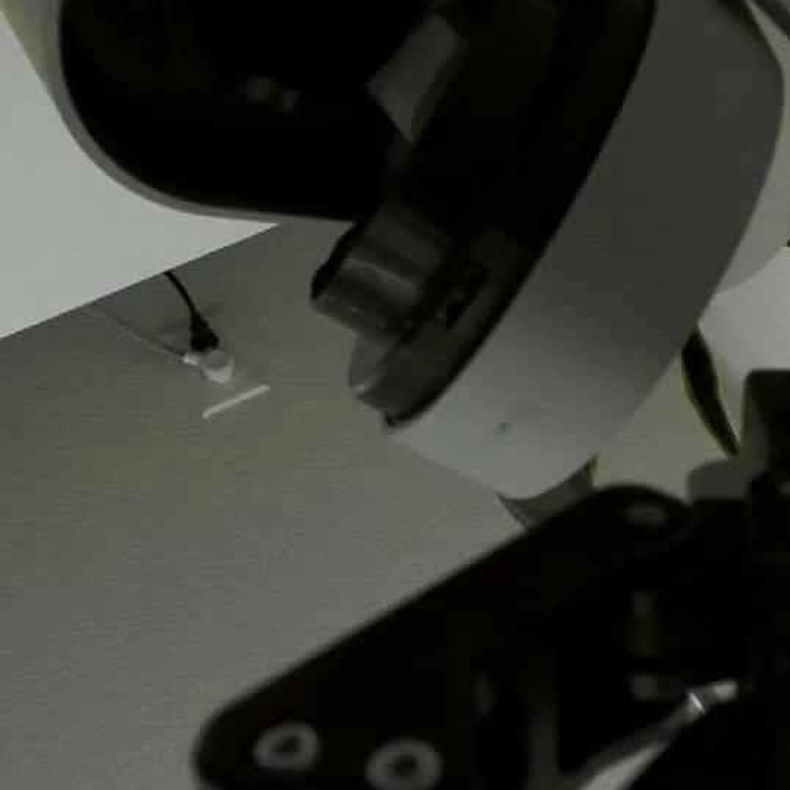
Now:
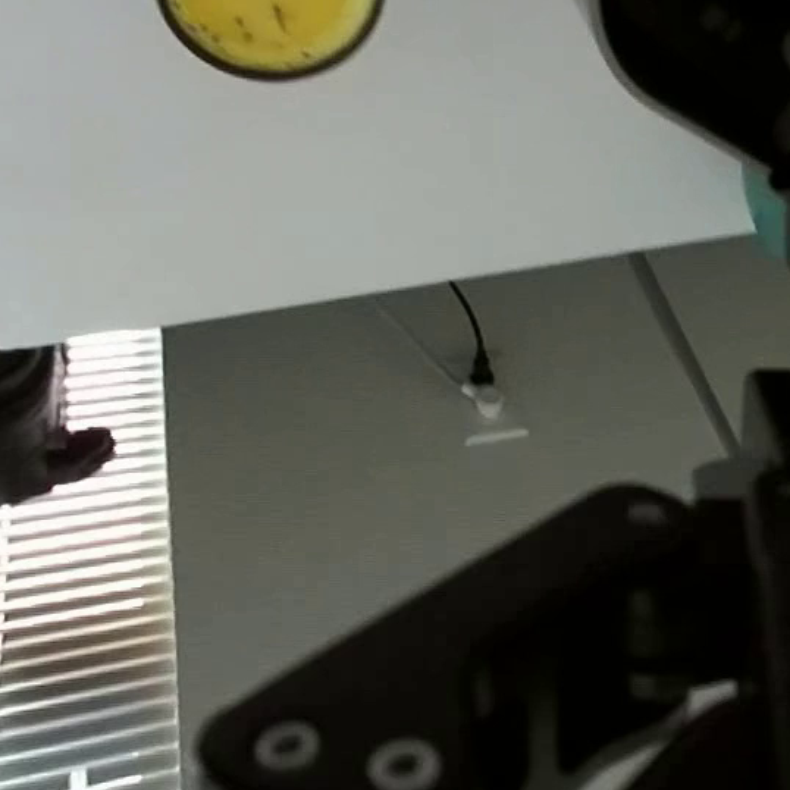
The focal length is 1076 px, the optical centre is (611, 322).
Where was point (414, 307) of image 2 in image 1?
hidden
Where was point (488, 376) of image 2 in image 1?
[210, 340]
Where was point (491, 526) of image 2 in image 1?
[254, 496]
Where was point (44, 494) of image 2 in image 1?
out of view
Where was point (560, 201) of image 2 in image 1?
hidden
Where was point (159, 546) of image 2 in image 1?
out of view
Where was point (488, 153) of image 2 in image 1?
hidden
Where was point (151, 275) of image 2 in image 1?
out of view
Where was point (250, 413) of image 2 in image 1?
out of view
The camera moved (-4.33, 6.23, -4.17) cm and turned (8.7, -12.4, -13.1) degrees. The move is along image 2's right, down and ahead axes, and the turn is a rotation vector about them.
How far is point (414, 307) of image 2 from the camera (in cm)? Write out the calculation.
In image 1: hidden, so can't triangulate
Depth ≈ 126.4 cm
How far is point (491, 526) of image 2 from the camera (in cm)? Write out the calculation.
In image 1: (254, 496)
Lens distortion: small
With the camera's turn undone = (254, 496) rotated by (-8.7, 12.4, 13.1) degrees = (443, 596)
Disparity in y = 596 - 526 = 70 px
Pixels from centre = 596 - 322 = 274 px
Depth = (focal length × move down - pixels from centre × move ahead) / disparity = (1076 × 6.23 - 274 × (-4.17)) / 70 = (6703.48 - (-1142.58)) / 70 = 7846.06 / 70 = 112.1 cm
